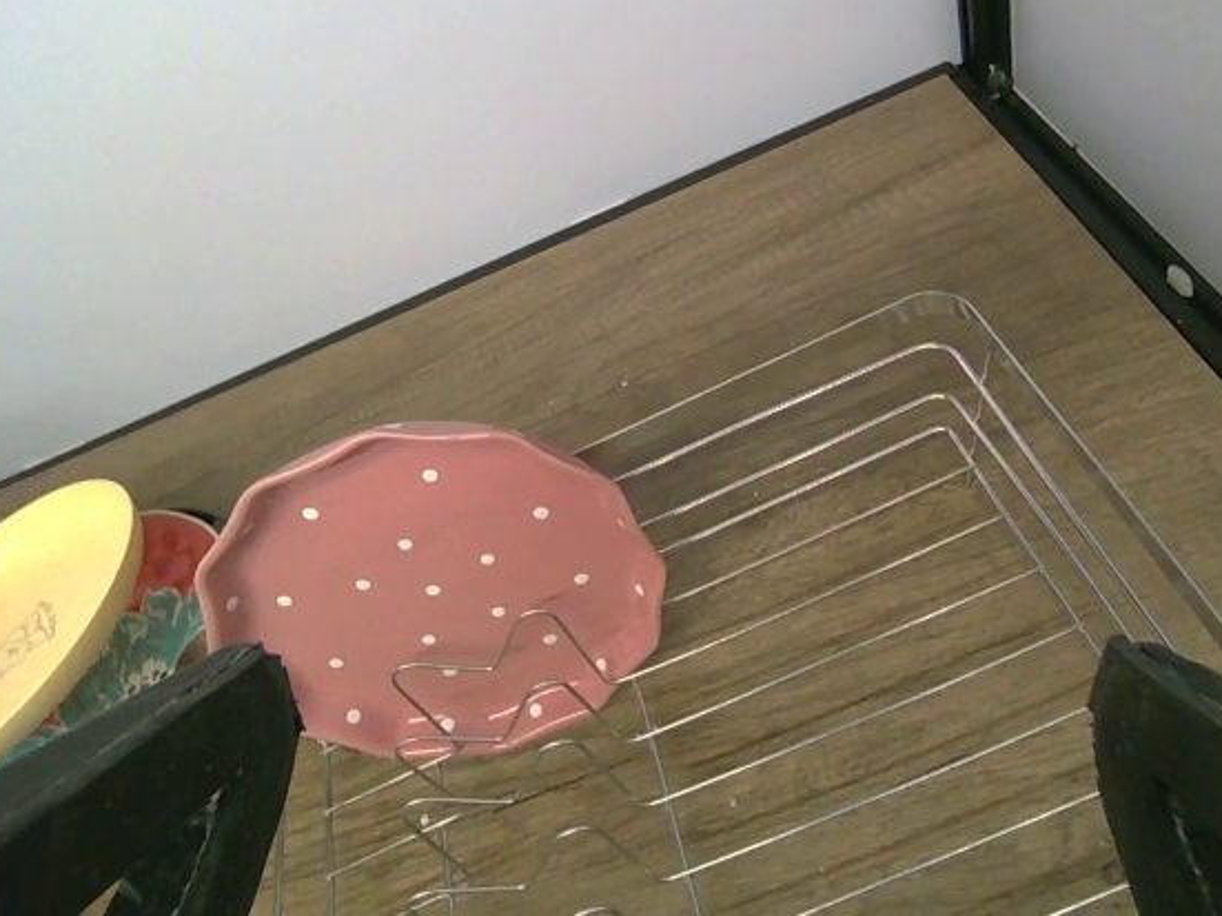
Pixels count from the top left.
1. Grasp planning: width of the plate at column 398, row 560? Roughly is fine.
It measures about 19 centimeters.
2. How far does the plate at column 398, row 560 lie from the point of view of this shot? Roughly is fine.
37 centimeters.
